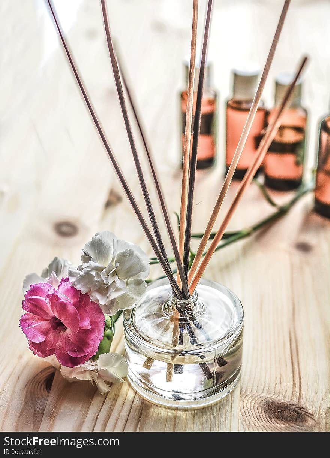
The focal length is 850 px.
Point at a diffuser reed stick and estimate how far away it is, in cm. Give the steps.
Pixel: (156, 185)
Edges: (116, 51), (187, 297)
Apparent size = √((187 - 116)² + (297 - 51)²) = 256 px
Actual size ≈ 14.8 cm
Distance = focal length × actual size / apparent size = 850 × 14.8 / 256 = 49.1 cm
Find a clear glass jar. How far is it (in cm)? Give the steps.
Pixel: (184, 344)
Edges: (151, 401), (220, 285)
Apparent size = √((220 - 151)² + (401 - 285)²) = 135 px
Actual size ≈ 8.7 cm
Distance = focal length × actual size / apparent size = 850 × 8.7 / 135 = 54.8 cm
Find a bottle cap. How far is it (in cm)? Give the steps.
Pixel: (245, 81)
Edges: (241, 100), (250, 62)
Apparent size = √((250 - 241)² + (100 - 62)²) = 39 px
Actual size ≈ 3.4 cm
Distance = focal length × actual size / apparent size = 850 × 3.4 / 39 = 74.1 cm
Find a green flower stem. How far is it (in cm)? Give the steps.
Pixel: (257, 226)
Edges: (147, 282), (312, 187)
Apparent size = √((312 - 147)² + (282 - 187)²) = 190 px
Actual size ≈ 16.2 cm
Distance = focal length × actual size / apparent size = 850 × 16.2 / 190 = 72.5 cm
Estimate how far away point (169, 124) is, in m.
0.880
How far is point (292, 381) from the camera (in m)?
0.575
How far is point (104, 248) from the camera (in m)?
0.525
